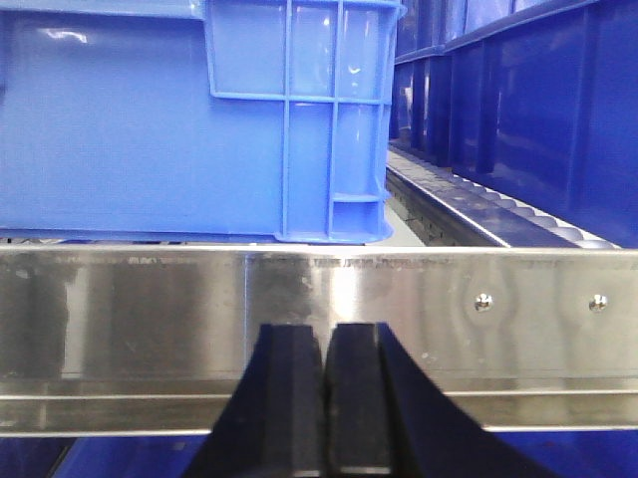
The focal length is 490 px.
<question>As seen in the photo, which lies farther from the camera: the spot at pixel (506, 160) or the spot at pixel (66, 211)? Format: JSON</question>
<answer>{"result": "spot at pixel (506, 160)"}</answer>
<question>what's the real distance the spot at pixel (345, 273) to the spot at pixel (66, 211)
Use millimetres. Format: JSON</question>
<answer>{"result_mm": 159}</answer>
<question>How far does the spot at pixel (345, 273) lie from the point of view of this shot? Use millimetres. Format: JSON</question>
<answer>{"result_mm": 263}</answer>
